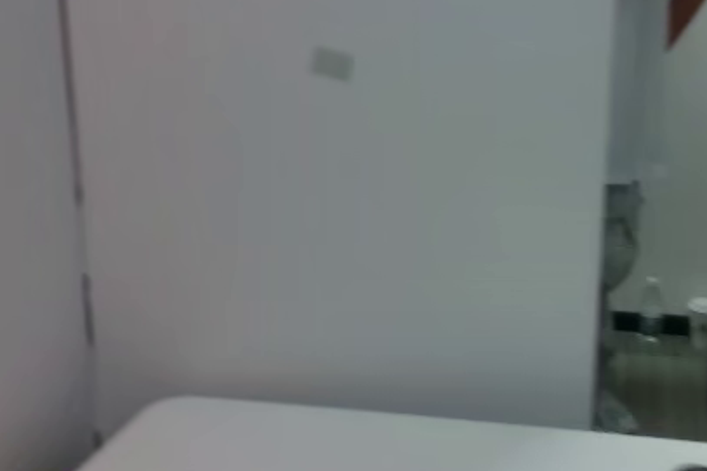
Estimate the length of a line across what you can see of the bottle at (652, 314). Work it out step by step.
True size ≈ 18.2 cm
Edges: (652, 278), (652, 344)
Size in pixels = 344 - 278 = 66 px
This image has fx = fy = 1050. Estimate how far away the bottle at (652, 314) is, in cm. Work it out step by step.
Distance = focal length * true size / size in pixels = 1050 * 18.2 / 66 = 289.5 cm
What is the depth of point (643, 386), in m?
2.619
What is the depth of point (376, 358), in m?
0.837
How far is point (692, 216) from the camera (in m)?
2.854
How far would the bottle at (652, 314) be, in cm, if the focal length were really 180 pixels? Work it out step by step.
Distance = focal length * true size / size in pixels = 180 * 18.2 / 66 = 49.6 cm
